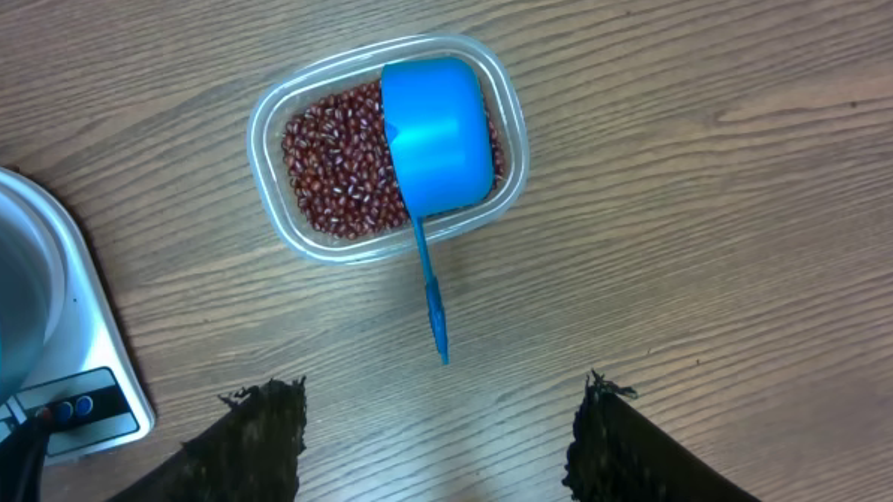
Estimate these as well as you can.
Comparing the scale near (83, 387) with the bowl near (349, 69), the fingertips are nearer to the bowl.
Your fingertips get to the blue scoop if you move the hand 6 millimeters left, 25 millimeters up and 153 millimeters forward.
